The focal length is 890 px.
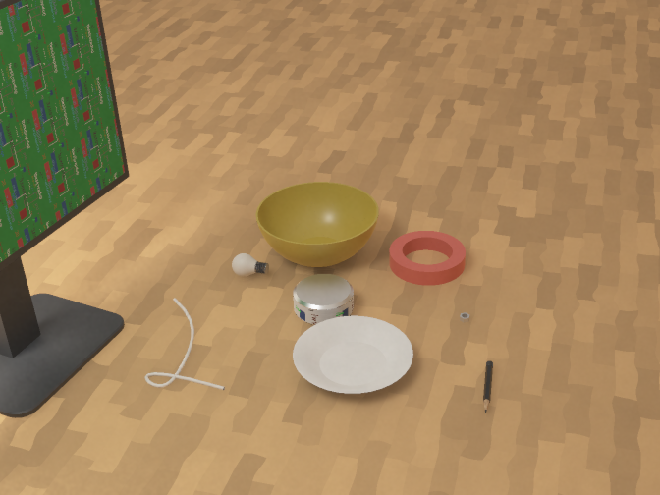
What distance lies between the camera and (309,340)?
46.68 inches

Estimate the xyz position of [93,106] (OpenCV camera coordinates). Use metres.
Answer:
(-0.319, -0.191, 1.207)

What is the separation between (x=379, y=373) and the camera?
3.753ft

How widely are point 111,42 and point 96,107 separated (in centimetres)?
108.2

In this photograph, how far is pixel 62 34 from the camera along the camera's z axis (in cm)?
112.2

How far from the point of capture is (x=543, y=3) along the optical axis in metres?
2.381

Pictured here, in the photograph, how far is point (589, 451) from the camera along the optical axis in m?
1.026

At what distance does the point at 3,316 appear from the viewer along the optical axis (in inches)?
45.23

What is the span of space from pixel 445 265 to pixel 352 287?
0.496 feet

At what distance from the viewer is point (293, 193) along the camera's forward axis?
1.428 m

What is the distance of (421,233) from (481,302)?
169 millimetres

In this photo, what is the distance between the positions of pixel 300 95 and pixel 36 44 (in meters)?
0.878

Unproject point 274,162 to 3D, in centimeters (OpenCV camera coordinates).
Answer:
(-10.3, -15.8, 165.4)

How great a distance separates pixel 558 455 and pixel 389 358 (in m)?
0.251

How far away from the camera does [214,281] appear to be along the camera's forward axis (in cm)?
133.6

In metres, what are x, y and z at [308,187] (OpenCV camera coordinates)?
(-0.034, -0.097, 1.433)

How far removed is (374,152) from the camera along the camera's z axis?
1675mm
